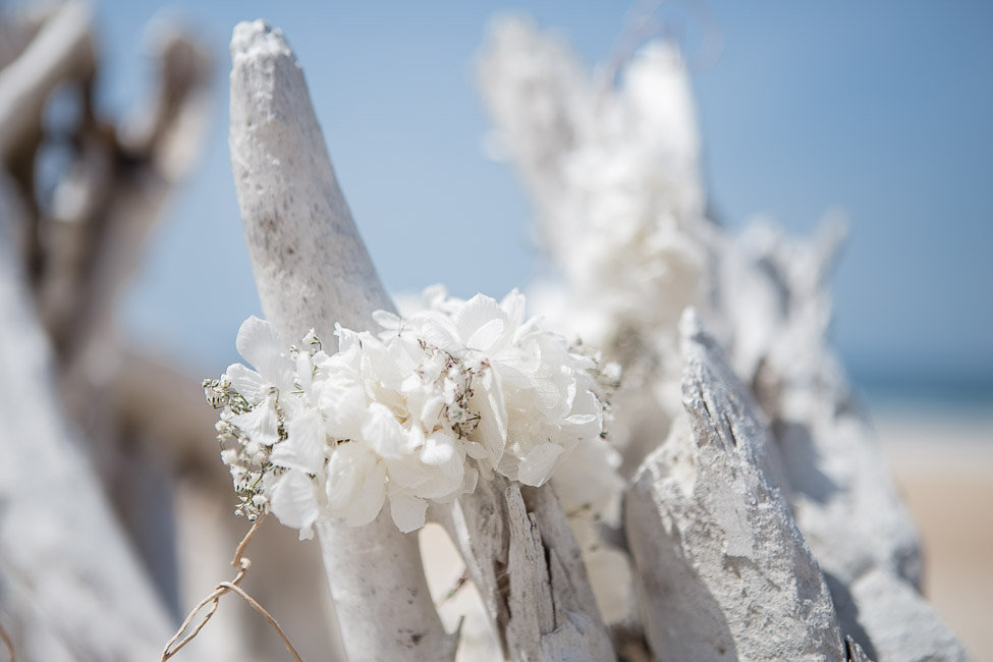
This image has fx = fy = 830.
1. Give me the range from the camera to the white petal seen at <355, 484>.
The depth is 287mm.
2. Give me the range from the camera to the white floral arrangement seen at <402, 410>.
The depth is 295mm.
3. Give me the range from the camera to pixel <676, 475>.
The depth is 353mm.
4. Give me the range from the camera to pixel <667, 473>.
The depth is 357mm.
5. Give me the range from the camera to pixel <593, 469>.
The depth is 353mm.
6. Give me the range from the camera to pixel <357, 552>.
The depth is 331mm.
